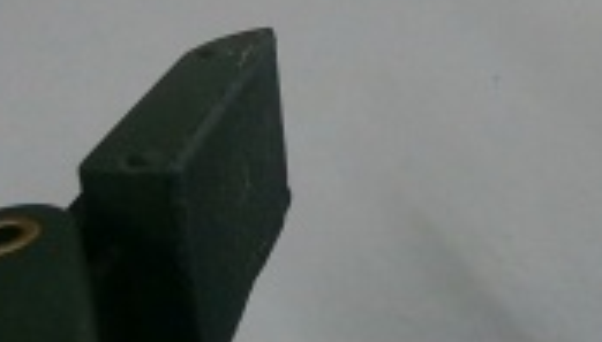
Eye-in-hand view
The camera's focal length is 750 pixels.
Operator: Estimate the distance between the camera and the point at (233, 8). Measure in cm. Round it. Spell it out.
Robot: twenty centimetres
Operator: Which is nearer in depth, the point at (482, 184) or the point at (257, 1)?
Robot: the point at (482, 184)
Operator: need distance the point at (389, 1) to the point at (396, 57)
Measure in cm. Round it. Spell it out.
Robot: two centimetres
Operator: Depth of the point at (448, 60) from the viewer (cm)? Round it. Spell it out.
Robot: eighteen centimetres
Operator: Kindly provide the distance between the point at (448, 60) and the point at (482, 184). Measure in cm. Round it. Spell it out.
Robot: four centimetres
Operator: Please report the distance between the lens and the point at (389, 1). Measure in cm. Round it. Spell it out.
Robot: nineteen centimetres
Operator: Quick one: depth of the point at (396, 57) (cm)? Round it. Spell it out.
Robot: nineteen centimetres
